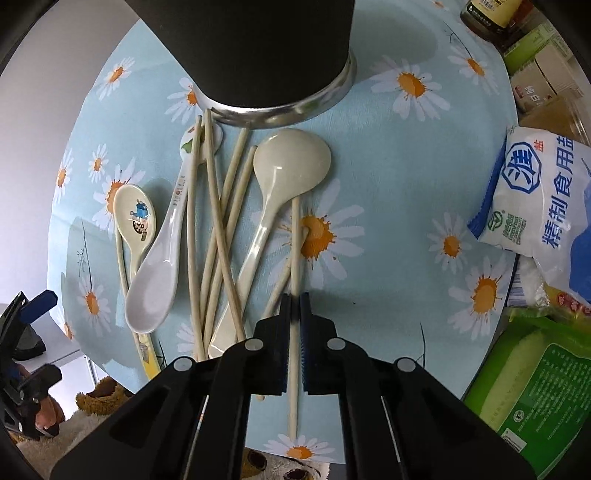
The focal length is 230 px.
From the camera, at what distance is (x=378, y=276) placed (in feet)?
0.409

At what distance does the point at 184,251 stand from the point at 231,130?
0.084m

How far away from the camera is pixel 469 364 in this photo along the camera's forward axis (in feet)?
0.391

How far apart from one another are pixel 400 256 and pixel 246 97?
5.00 inches

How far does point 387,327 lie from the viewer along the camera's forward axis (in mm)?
125

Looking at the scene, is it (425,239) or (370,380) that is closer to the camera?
(370,380)

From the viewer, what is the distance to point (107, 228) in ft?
0.463

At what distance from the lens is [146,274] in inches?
4.90

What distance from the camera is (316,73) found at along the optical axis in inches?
3.78

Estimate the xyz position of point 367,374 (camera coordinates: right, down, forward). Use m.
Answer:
(0.024, 0.042, 0.063)

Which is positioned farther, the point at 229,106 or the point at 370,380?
the point at 229,106

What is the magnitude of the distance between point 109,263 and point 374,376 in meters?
0.199

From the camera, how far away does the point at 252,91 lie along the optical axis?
0.328 ft

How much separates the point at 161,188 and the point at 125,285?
0.081 meters

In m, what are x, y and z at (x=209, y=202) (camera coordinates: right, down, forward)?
(-0.052, -0.027, 0.132)

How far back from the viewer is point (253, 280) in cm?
13.1

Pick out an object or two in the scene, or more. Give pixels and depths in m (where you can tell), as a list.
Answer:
- blue-and-white salt bag (543, 199)
- tall black utensil holder (251, 48)
- cream spoon (291, 162): 0.116 m
- white spoon (155, 284): 0.123 m
- green packet (535, 387)
- cartoon spoon (135, 218): 0.135 m

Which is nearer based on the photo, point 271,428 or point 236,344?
point 236,344
